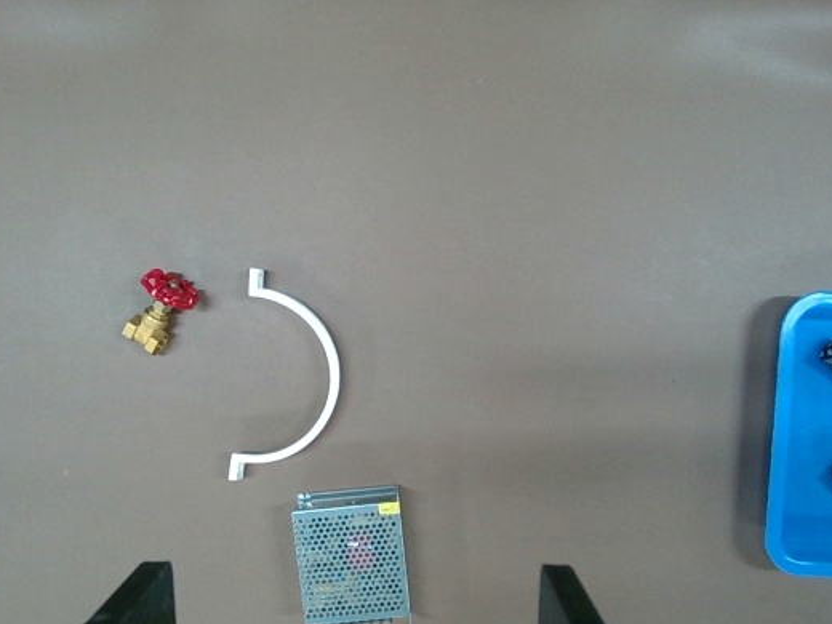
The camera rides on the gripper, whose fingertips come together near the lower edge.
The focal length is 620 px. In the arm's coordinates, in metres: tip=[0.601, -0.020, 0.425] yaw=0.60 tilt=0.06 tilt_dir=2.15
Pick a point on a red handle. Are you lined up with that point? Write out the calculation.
Red handle: pixel (178, 293)
Where the gripper would land: (385, 416)
Gap right in the image ≈ -0.180 m
Gap up in the image ≈ 0.117 m
Image right, in the arm's axes = (cos(yaw), sin(yaw)) = (cos(0.60), sin(0.60)) = (0.825, 0.565)
Image up, in the arm's axes = (-sin(yaw), cos(yaw)) = (-0.565, 0.825)
Move = gap right × image right + gap up × image up = -0.180 × (0.825, 0.565) + 0.117 × (-0.565, 0.825) = (-0.215, -0.005) m
Goal = tip + move = (0.601, -0.020) + (-0.215, -0.005) = (0.386, -0.025) m
Length of the move = √((-0.215)² + (-0.005)²) = 0.215 m
Lined up (within 0.02 m)? 0.215 ≥ 0.02, so no
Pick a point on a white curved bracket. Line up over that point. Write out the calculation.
White curved bracket: pixel (256, 276)
Where the gripper would land: (385, 416)
Gap right in the image ≈ -0.114 m
Gap up in the image ≈ 0.133 m
Image right, in the arm's axes = (cos(yaw), sin(yaw)) = (cos(0.60), sin(0.60)) = (0.825, 0.565)
Image up, in the arm's axes = (-sin(yaw), cos(yaw)) = (-0.565, 0.825)
Move = gap right × image right + gap up × image up = -0.114 × (0.825, 0.565) + 0.133 × (-0.565, 0.825) = (-0.169, 0.045) m
Goal = tip + move = (0.601, -0.020) + (-0.169, 0.045) = (0.432, 0.025) m
Length of the move = √((-0.169)² + 0.045²) = 0.175 m
Lined up before the move (within 0.02 m)? 0.175 ≥ 0.02, so no
